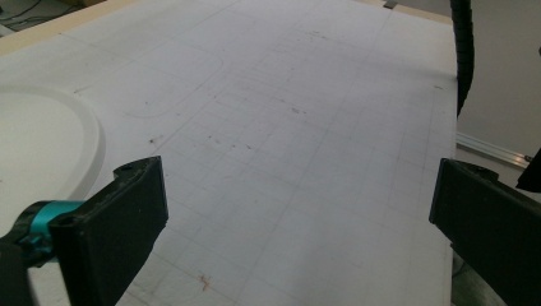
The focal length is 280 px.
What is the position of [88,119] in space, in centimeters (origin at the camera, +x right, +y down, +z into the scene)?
(-16.5, -3.0, 25.0)

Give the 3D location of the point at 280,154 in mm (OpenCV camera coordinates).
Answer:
(10, 2, 252)

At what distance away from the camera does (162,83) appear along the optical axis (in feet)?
1.026

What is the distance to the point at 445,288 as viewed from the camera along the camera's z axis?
0.180 m

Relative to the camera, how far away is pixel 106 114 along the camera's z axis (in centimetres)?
27.0

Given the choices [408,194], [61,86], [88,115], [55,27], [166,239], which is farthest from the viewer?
[55,27]

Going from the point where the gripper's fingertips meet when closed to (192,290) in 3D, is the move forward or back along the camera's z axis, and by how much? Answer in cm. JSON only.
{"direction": "forward", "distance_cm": 5.4}

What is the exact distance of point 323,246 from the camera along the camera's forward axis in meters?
0.193

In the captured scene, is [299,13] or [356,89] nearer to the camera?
[356,89]

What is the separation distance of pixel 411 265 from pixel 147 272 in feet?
0.575

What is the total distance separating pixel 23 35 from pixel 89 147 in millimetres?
267

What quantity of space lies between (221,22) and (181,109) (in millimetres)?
230

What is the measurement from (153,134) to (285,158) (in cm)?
12.4

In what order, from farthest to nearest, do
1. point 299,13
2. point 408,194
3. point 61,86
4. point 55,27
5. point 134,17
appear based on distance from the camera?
point 299,13 → point 134,17 → point 55,27 → point 61,86 → point 408,194

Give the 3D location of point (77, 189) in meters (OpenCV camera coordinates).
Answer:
(-0.140, 0.027, 0.200)

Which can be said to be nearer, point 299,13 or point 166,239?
point 166,239

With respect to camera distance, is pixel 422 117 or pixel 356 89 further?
pixel 356 89

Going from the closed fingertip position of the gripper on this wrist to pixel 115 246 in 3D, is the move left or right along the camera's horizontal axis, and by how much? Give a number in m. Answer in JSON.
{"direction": "left", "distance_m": 0.048}

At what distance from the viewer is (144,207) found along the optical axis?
8.2 centimetres

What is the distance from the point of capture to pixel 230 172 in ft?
0.763

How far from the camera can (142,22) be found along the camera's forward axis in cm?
41.9

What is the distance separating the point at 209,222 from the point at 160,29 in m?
0.333

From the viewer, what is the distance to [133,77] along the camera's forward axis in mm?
317

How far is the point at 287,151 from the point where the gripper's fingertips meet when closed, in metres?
0.144

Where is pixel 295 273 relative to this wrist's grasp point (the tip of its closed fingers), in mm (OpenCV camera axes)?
(6, 72, 67)

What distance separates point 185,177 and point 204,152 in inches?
1.24

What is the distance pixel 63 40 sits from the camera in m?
0.362
